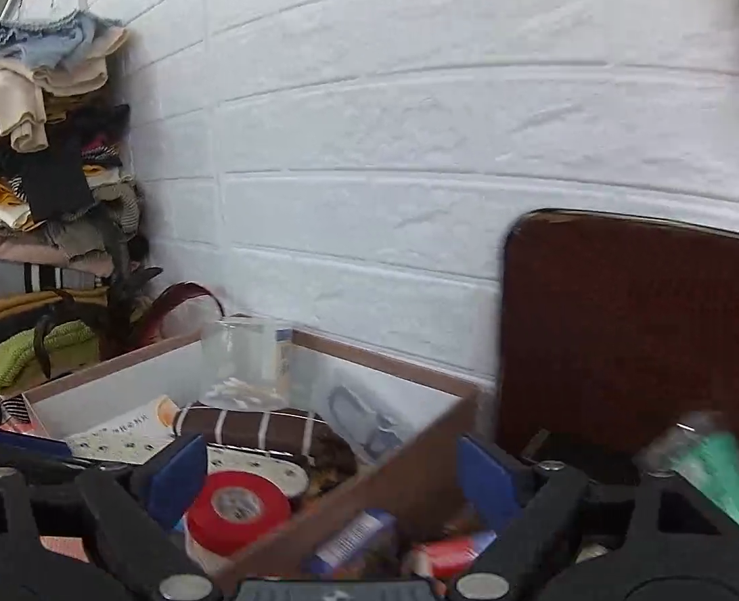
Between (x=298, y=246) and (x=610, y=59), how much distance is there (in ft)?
1.035

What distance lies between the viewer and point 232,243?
53.2 cm

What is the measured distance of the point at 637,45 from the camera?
0.247m

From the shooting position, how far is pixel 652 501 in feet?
0.244

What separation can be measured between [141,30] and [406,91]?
0.410m

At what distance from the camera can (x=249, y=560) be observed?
0.713ft

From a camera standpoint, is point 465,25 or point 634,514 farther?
point 465,25

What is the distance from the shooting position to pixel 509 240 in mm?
330

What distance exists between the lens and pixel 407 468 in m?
0.311

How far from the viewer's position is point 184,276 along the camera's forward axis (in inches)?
24.04

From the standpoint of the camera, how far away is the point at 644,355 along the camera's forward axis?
0.283 m

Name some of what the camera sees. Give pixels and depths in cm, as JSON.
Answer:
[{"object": "green bottle", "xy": [729, 476], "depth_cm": 20.8}, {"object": "red tape roll", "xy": [238, 510], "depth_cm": 32.7}, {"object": "brown board", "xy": [661, 321], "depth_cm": 27.1}]

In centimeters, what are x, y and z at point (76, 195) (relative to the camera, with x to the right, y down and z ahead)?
(-34.8, -13.0, 52.7)

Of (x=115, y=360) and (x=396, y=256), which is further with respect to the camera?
(x=115, y=360)

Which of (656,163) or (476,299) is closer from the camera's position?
(656,163)

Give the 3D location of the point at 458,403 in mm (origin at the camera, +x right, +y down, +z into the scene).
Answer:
(64, 73, 354)

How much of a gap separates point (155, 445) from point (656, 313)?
408 mm

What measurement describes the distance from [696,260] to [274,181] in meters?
0.363
